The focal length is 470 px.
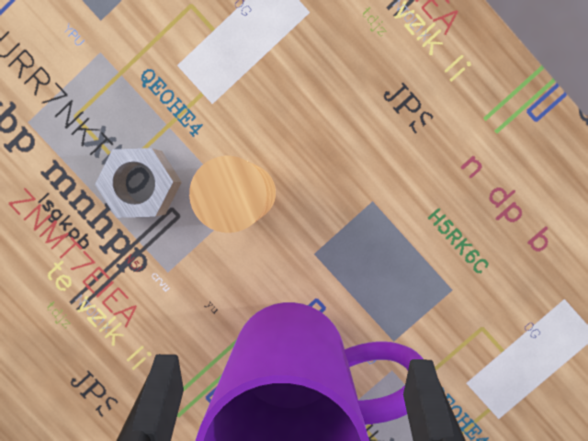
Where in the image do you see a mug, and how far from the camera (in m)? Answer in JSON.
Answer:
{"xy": [299, 359], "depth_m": 0.196}

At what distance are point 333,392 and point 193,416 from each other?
0.154 m

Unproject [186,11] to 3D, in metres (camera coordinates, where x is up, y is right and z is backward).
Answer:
(0.124, -0.063, -0.280)

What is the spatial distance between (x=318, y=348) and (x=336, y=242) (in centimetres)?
8.6

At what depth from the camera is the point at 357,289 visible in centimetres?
29.0

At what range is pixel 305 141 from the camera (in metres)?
0.285

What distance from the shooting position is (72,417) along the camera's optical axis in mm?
299

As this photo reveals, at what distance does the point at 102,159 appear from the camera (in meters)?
0.287

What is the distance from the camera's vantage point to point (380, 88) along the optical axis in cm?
28.2

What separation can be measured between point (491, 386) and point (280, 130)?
20.5cm

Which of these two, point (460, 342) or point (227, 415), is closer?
point (227, 415)

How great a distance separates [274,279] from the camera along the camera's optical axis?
0.291m

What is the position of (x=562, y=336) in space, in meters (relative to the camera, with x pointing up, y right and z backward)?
(-0.071, 0.165, -0.291)

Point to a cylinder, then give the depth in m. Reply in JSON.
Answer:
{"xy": [231, 194], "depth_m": 0.210}

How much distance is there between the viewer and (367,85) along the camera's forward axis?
0.282 metres

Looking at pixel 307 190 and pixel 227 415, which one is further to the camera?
pixel 307 190

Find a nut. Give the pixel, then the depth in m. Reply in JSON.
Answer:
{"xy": [119, 173], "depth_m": 0.275}

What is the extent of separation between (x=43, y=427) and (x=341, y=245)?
0.220 metres

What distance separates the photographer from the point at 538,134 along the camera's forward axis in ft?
0.926
